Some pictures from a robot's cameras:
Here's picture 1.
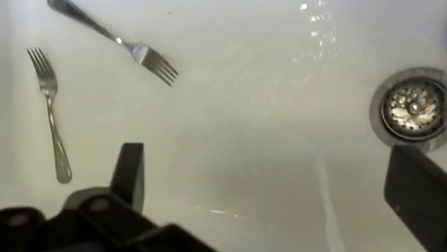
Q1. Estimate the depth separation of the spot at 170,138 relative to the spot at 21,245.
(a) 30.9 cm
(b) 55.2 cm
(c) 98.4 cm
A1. (b) 55.2 cm

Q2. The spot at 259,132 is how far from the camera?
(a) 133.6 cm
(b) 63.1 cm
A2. (b) 63.1 cm

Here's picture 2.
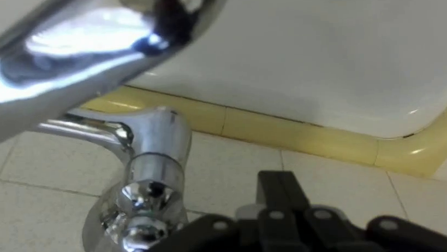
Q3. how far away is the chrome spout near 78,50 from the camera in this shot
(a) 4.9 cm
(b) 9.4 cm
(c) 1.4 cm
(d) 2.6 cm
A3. (b) 9.4 cm

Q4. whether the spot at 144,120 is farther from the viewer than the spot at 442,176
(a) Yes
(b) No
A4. (b) No

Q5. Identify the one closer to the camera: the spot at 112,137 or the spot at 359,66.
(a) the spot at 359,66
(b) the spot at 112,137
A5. (b) the spot at 112,137

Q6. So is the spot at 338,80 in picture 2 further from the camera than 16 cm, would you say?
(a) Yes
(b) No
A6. (a) Yes

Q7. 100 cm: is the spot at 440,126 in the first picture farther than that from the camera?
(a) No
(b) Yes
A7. (a) No

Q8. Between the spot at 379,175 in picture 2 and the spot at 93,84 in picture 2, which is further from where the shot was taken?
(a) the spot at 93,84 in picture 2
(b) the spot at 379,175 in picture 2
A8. (b) the spot at 379,175 in picture 2

